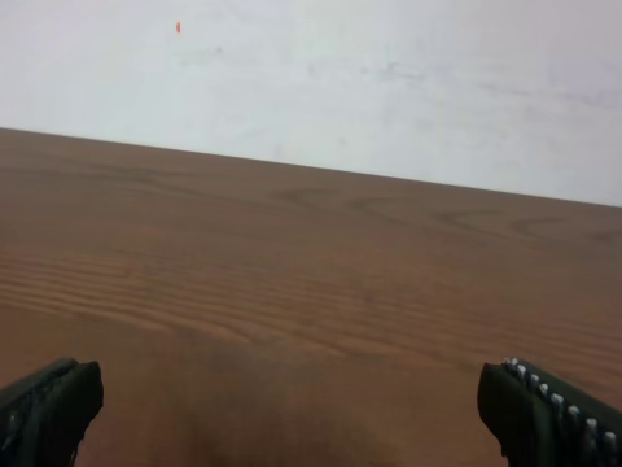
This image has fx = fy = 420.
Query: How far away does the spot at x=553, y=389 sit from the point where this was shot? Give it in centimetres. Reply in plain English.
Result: Depth: 8.0 cm.
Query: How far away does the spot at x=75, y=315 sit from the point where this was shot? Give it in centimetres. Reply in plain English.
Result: Depth: 32.0 cm.
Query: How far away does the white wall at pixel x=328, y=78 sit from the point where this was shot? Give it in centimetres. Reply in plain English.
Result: Depth: 55.5 cm.
